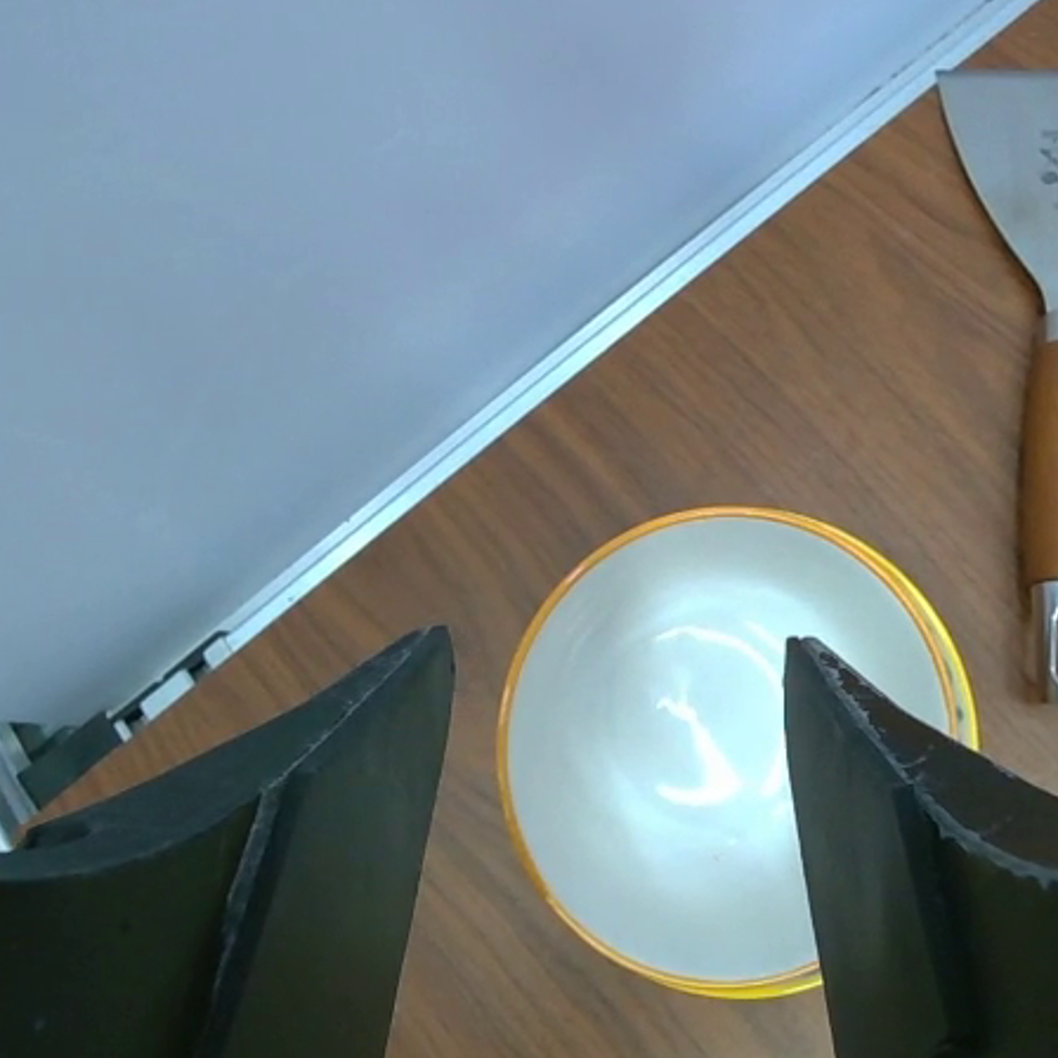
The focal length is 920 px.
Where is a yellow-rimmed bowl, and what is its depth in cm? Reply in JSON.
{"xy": [641, 733], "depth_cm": 24.7}
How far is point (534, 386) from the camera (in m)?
0.330
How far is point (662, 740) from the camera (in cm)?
24.9
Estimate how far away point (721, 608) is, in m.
0.245
